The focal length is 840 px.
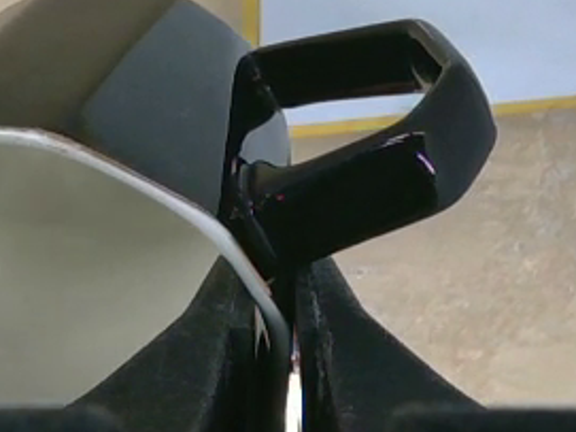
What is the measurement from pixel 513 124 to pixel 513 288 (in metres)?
0.081

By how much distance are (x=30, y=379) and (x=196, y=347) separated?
8.3cm

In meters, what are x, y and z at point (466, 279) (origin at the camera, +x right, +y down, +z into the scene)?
(0.087, 0.031, 0.408)

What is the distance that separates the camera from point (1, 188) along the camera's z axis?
0.154 meters

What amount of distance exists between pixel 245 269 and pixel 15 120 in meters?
0.036

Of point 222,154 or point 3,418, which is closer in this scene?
point 3,418

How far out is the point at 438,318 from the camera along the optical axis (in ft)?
1.344

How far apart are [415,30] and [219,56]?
0.123 ft

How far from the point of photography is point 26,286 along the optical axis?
0.167 metres

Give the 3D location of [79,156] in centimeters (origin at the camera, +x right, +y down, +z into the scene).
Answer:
(-2.6, -0.8, 10.4)

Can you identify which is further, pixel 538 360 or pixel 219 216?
pixel 538 360

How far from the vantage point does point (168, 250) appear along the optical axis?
0.174m

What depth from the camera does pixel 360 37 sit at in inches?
5.65

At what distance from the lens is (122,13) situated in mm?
148

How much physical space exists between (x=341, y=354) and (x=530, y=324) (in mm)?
346

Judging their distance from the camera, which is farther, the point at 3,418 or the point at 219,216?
the point at 219,216

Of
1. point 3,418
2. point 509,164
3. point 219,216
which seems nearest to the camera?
point 3,418

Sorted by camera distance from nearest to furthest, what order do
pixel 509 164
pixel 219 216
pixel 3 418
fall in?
pixel 3 418 → pixel 219 216 → pixel 509 164

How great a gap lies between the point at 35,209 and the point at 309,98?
0.189 feet

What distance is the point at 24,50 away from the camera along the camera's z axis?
12.8 cm

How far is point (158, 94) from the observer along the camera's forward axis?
0.128 m

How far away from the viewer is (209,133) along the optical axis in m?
0.128

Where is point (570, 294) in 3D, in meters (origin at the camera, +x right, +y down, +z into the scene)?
(0.141, 0.039, 0.420)
